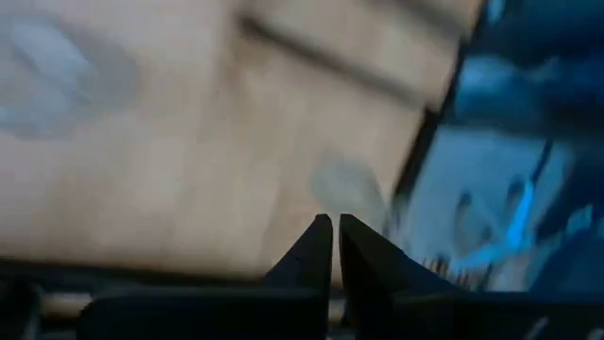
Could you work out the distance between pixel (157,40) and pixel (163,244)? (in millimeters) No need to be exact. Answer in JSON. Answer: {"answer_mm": 182}
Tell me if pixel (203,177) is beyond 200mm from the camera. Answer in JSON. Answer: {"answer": true}
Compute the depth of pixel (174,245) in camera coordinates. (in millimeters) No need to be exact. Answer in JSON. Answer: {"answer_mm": 297}
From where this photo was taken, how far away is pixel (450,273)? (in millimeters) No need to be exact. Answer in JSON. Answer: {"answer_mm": 405}
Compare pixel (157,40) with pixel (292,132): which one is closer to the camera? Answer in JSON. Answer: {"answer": "pixel (157,40)"}
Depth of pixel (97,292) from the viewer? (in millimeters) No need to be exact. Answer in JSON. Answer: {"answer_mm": 268}
